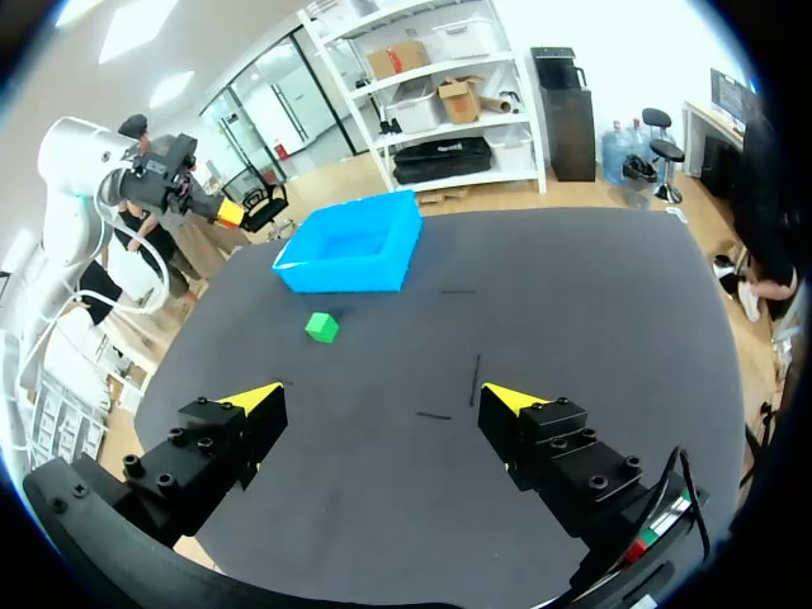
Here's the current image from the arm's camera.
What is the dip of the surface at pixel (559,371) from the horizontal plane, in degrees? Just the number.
0
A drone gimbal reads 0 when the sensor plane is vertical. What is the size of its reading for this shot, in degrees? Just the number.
47
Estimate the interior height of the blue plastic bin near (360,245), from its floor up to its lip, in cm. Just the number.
7.1
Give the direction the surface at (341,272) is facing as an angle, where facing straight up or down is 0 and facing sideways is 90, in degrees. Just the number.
86
